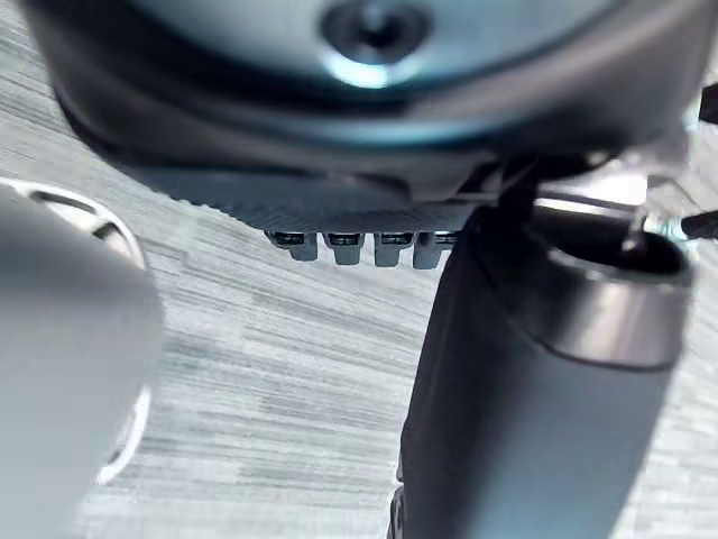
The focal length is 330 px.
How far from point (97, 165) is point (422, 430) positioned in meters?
0.565

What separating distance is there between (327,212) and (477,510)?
0.070 m

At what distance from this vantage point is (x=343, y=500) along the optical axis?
0.688 meters

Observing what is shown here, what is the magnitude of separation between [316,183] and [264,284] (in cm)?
55.4

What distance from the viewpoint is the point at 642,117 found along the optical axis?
1.99 inches

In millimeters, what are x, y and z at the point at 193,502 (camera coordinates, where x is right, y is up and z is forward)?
(-307, -367, 569)

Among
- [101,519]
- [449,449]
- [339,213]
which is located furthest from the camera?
[101,519]

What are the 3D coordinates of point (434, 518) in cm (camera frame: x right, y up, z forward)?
(1.3, -5.0, 7.2)

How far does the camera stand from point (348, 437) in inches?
26.79

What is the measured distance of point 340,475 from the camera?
2.230 feet

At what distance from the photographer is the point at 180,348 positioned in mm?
541

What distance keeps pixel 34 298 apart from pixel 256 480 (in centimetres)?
58.3

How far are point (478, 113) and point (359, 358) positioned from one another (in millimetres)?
653

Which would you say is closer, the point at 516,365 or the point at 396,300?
the point at 516,365

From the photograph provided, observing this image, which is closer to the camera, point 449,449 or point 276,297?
point 449,449

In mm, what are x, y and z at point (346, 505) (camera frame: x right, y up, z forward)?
(-57, -452, 690)

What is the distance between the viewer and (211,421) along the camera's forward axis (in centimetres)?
57.1

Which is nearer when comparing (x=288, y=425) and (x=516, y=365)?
(x=516, y=365)

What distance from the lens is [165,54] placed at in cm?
4.3

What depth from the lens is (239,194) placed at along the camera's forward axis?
0.069 meters

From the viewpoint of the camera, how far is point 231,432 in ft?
1.924

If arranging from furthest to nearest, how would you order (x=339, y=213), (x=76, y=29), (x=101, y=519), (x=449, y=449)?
(x=101, y=519) → (x=339, y=213) → (x=449, y=449) → (x=76, y=29)

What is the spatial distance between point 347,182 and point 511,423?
50 millimetres
